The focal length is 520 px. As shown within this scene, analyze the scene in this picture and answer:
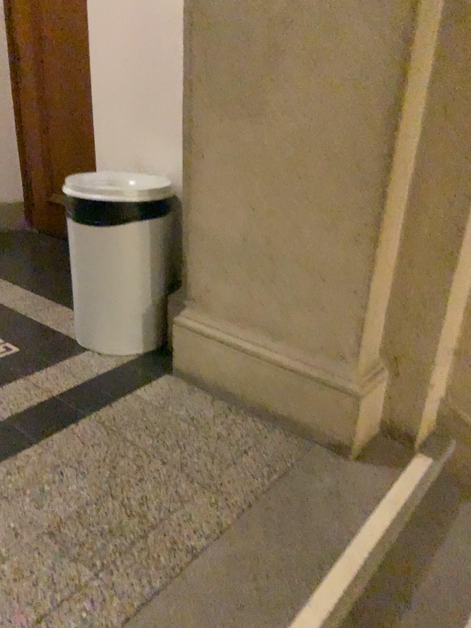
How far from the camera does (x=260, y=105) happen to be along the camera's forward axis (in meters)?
1.59

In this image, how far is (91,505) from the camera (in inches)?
58.4

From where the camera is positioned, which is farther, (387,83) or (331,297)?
(331,297)

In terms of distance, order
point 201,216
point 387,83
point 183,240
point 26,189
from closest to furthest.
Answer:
point 387,83
point 201,216
point 183,240
point 26,189

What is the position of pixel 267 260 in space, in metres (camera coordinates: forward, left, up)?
(1.74, -0.11, 0.16)

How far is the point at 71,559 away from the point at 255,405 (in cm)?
82

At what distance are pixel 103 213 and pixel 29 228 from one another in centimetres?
230

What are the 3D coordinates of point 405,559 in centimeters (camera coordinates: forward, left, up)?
(157, -51, -76)

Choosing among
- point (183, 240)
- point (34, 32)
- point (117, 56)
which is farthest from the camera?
point (34, 32)

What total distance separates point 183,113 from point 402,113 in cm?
90

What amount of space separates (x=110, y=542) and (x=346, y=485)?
720 mm

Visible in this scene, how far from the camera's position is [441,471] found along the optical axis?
1.87m

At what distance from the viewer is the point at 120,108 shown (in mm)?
2426

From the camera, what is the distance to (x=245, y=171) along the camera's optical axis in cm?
169

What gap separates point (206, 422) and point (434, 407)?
0.79m

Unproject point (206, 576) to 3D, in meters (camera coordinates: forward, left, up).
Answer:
(1.29, 0.07, -0.67)

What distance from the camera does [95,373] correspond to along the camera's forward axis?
85.3 inches

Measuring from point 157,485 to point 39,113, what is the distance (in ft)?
9.97

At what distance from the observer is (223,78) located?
1639 mm

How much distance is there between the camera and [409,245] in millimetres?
1582

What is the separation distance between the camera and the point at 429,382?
5.52ft

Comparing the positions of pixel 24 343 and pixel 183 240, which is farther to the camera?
pixel 24 343

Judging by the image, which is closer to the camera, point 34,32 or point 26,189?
point 34,32
